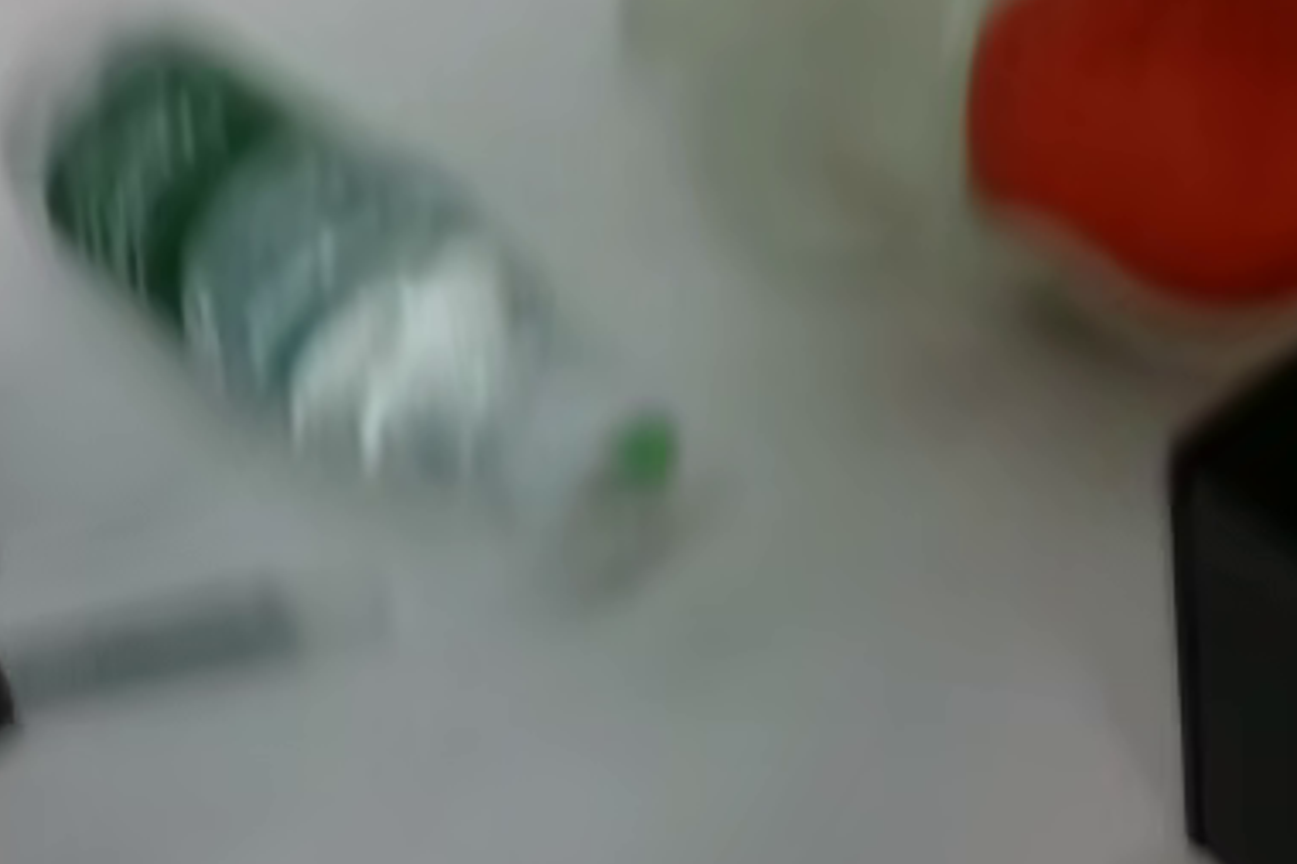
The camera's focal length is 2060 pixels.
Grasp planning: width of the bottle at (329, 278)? 0.055 metres
